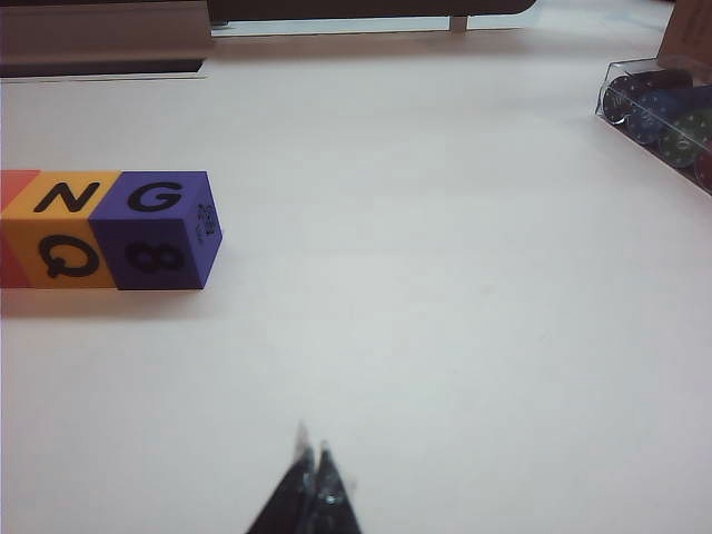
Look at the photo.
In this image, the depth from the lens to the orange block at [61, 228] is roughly 0.27m.
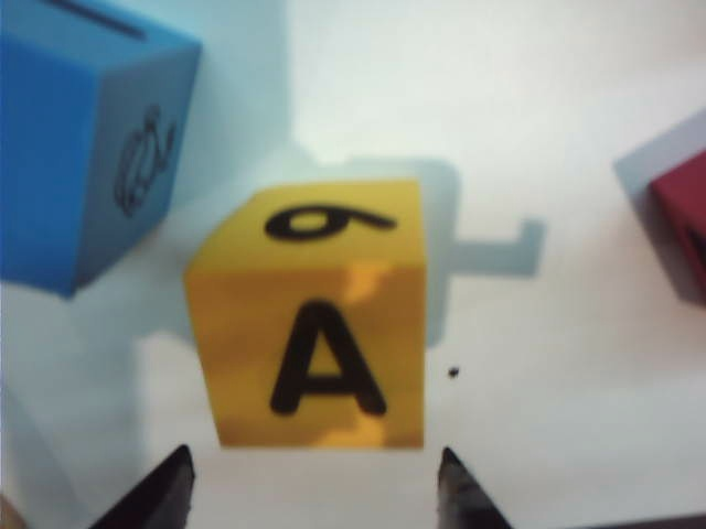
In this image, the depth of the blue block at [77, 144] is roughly 0.09m.
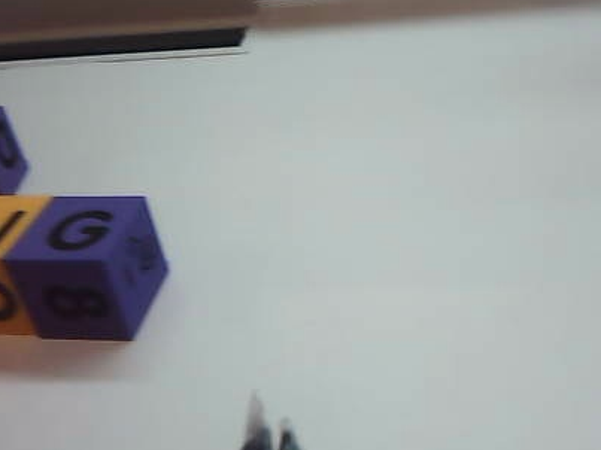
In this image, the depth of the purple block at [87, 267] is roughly 0.31m.
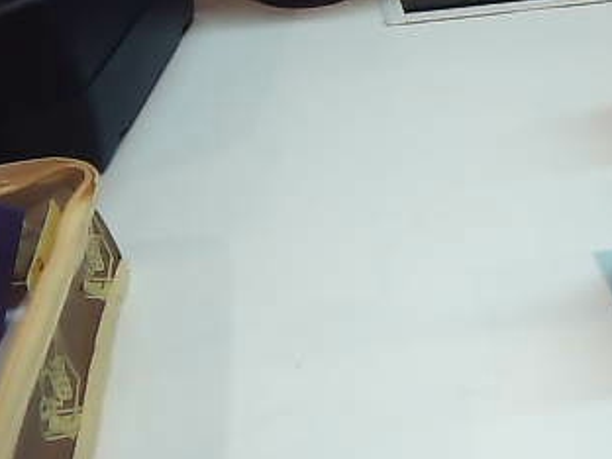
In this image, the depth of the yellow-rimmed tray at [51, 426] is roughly 0.28m.
